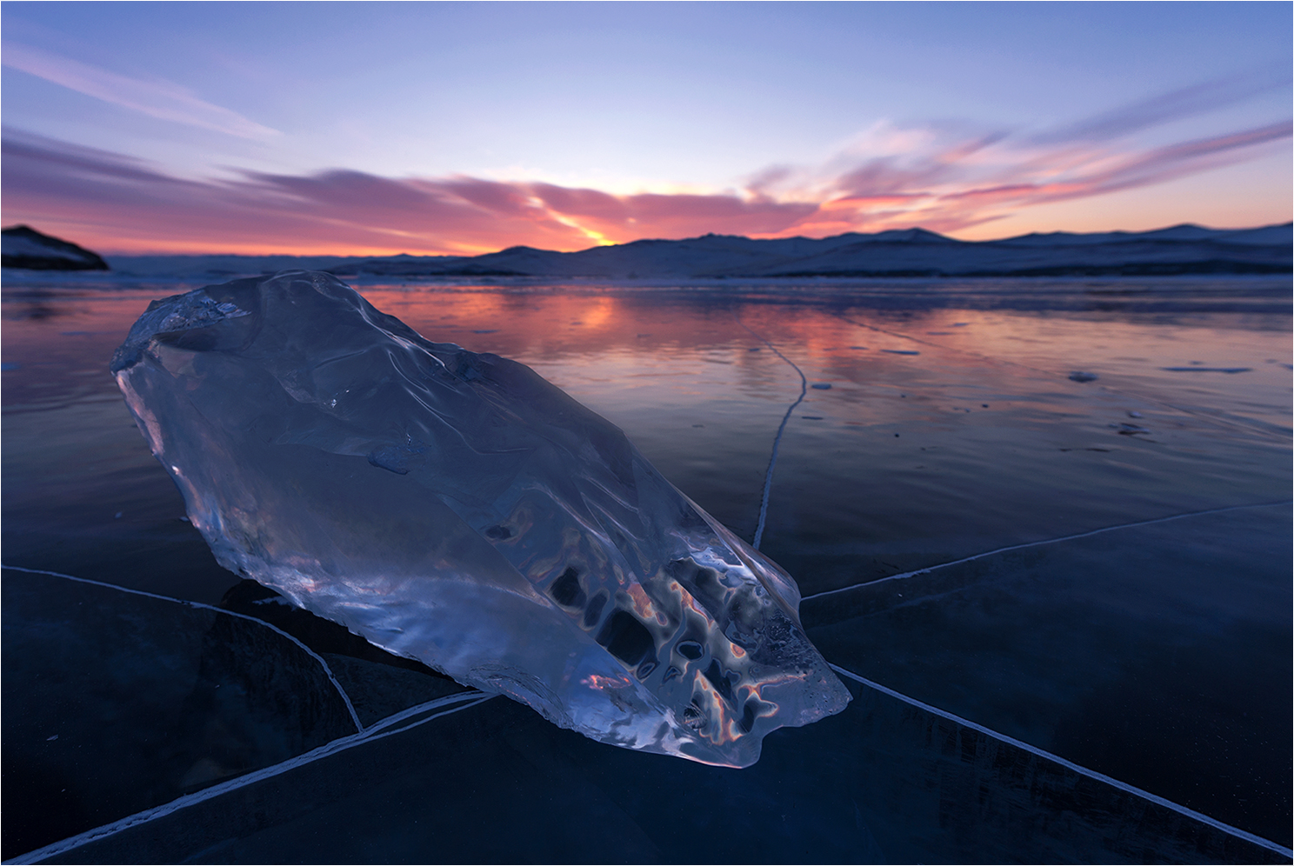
(1) Need depth of the ice shard at (464, 519) from the camera.
a. 111 centimeters b. 51 centimeters
Solution: b. 51 centimeters
